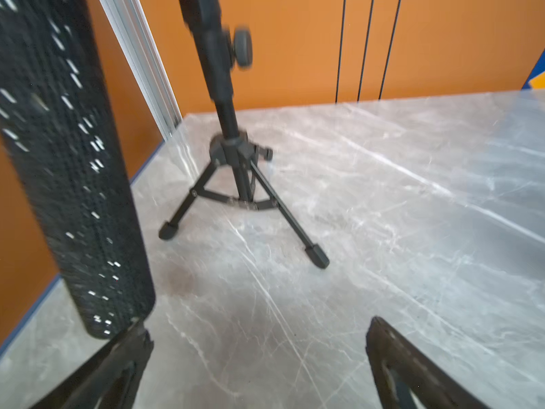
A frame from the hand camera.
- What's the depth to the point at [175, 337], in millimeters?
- Somewhere near 178 mm.
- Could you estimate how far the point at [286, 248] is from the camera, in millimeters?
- 223 mm.
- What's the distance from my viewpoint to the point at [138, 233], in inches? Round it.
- It's 5 in away.
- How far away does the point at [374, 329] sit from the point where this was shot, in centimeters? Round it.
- 10 cm, roughly.
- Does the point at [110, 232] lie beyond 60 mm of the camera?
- Yes
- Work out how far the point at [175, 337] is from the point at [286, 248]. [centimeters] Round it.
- Around 12 cm, point to point.
